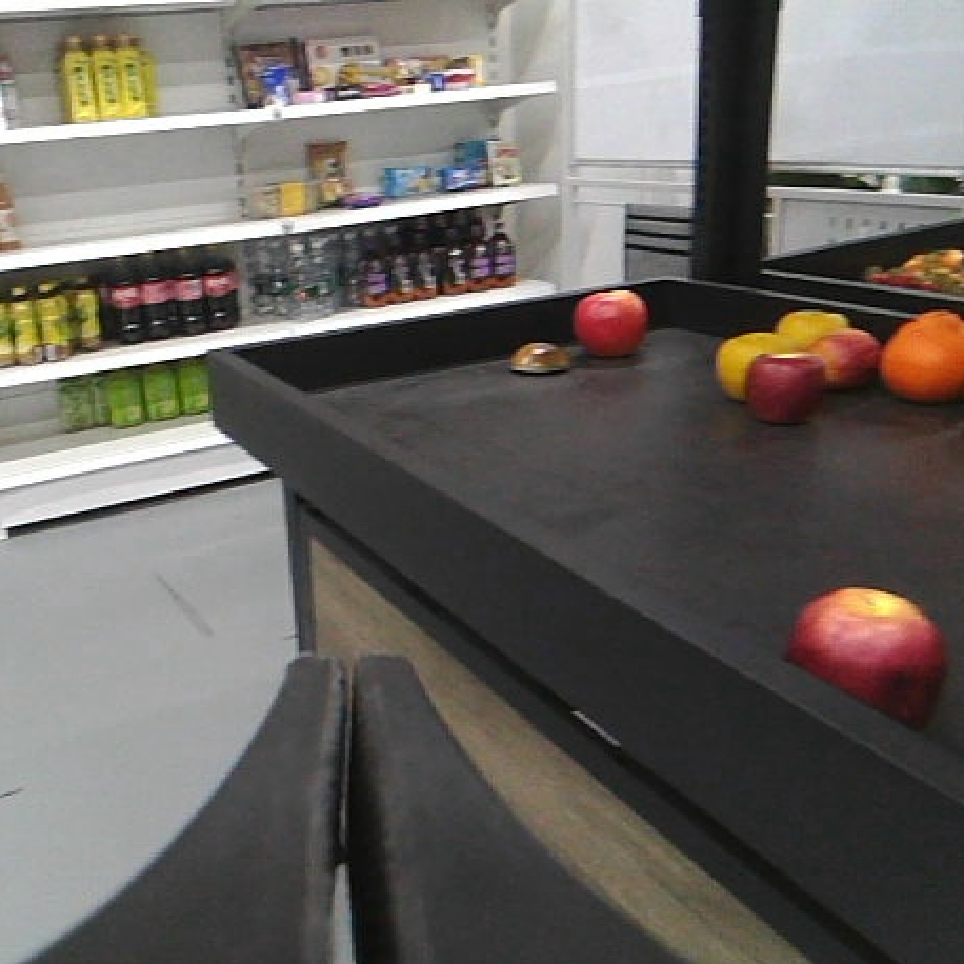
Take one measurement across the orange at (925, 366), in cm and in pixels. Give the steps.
Real size ≈ 10.0 cm
Edge pixels: (914, 401), (945, 309)
Size in the image = √((945 - 914)² + (401 - 309)²) = 97 px
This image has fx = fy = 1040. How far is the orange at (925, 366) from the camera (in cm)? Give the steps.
Depth = focal length × real size / size in the image = 1040 × 10.0 / 97 = 107.2 cm
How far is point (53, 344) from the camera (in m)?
2.823
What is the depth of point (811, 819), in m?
0.489
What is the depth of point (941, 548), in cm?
78.3
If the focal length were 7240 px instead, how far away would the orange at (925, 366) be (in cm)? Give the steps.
Depth = focal length × real size / size in the image = 7240 × 10.0 / 97 = 746.4 cm
